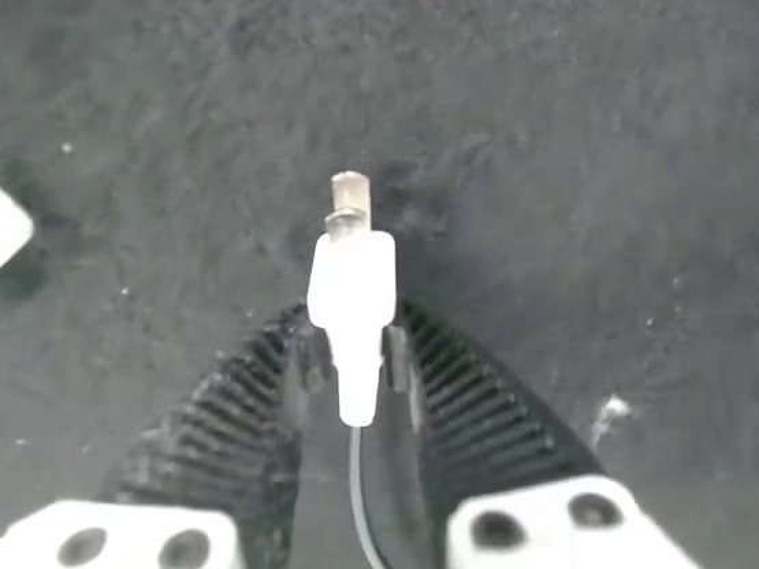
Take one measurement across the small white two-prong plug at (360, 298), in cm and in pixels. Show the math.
Actual size ≈ 1.6 cm
Edges: (307, 298), (395, 298)
Size in pixels = 395 − 307 = 88 px
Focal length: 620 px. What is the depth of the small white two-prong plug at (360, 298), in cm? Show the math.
Distance from the camera = focal length × actual size ÷ size in pixels = 620 × 1.6 ÷ 88 = 11.3 cm
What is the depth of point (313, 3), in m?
0.108
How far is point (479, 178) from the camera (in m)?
0.121
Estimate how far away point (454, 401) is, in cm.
9.7
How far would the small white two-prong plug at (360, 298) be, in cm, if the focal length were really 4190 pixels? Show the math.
Distance from the camera = focal length × actual size ÷ size in pixels = 4190 × 1.6 ÷ 88 = 76.2 cm
